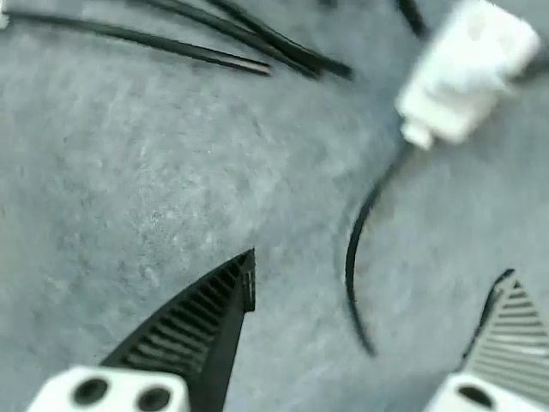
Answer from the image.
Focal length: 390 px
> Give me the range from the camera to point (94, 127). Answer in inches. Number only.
7.7
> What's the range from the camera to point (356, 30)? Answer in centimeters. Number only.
16.6
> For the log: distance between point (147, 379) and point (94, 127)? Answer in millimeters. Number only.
157
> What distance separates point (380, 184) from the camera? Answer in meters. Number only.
0.182
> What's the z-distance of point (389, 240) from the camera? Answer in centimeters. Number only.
18.9
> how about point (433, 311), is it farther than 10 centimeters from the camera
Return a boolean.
True
